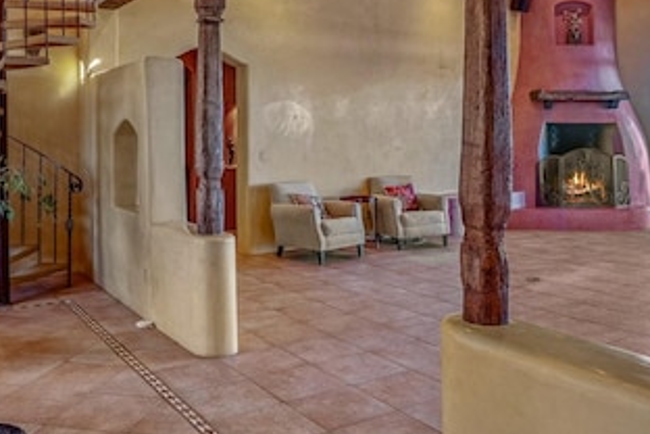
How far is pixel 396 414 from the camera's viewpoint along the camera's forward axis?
11.9ft

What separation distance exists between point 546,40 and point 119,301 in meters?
7.10

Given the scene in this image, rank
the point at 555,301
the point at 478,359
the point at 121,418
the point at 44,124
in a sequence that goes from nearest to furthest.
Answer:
the point at 478,359 < the point at 121,418 < the point at 555,301 < the point at 44,124

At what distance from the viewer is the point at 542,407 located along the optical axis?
7.16 ft

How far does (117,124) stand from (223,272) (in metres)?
2.05

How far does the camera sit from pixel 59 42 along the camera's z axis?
235 inches

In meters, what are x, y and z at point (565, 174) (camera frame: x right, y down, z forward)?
(3.45, -0.63, 9.89)

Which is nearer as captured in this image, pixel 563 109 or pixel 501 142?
pixel 501 142

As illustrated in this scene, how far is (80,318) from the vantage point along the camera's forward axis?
5.60 meters

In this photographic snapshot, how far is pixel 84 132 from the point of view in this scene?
712 cm

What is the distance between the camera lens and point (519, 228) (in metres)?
9.85

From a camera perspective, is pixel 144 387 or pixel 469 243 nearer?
pixel 469 243

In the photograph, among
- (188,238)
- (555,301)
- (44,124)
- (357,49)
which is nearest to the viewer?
(188,238)

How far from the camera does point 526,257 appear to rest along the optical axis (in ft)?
25.4

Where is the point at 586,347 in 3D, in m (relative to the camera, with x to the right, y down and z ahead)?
(0.85, 0.41, 2.28)

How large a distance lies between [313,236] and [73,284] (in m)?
2.44

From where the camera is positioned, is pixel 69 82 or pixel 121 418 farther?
pixel 69 82

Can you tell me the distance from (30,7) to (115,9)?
90 centimetres

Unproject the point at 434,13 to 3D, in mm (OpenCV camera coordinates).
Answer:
(1524, -2830, 9410)

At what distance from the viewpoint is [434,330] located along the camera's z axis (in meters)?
5.03

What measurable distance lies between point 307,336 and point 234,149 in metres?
4.23

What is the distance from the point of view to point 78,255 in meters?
7.56

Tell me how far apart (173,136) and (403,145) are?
183 inches
